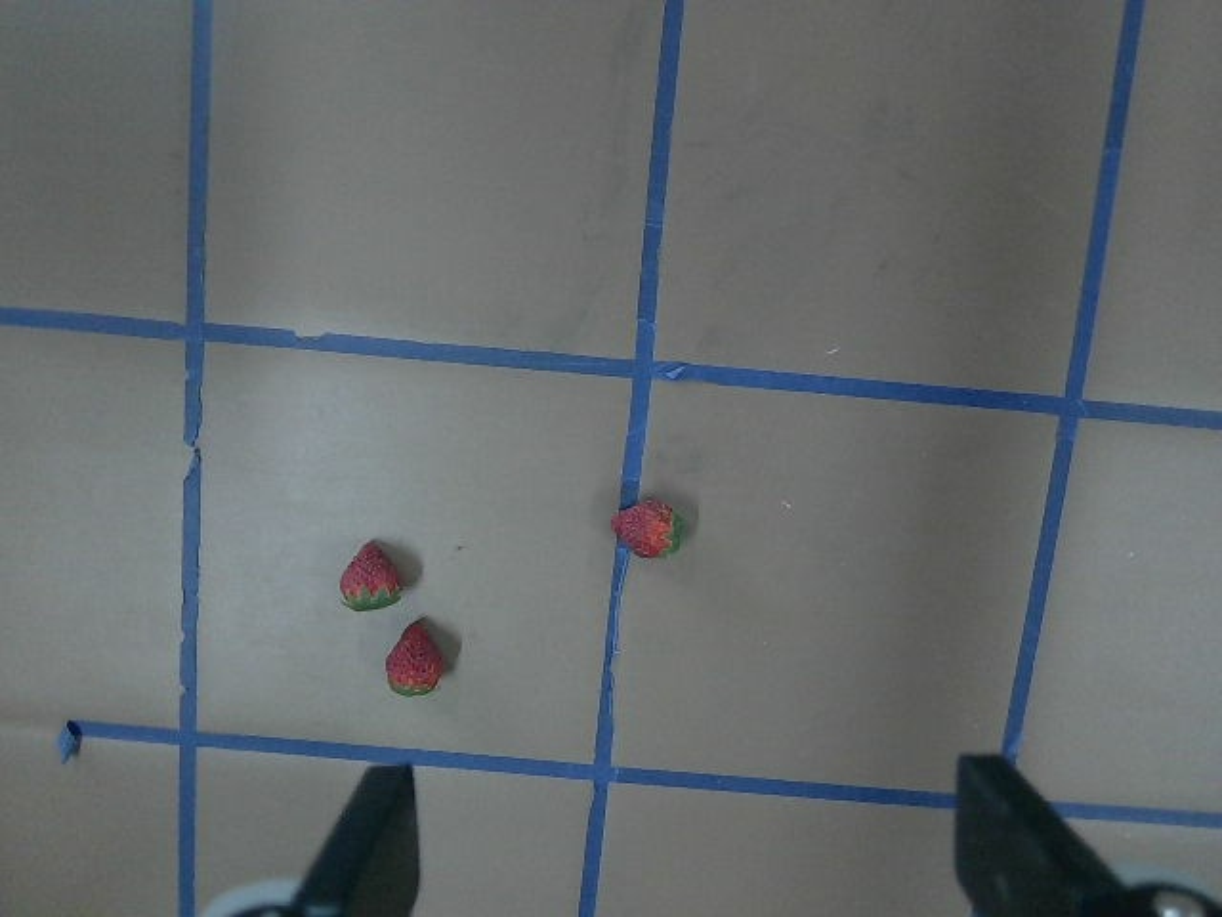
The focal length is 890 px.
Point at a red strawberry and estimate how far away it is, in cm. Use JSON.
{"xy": [413, 663], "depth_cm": 48.7}
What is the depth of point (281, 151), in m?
0.468
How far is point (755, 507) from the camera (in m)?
0.498
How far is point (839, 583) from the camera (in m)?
0.505
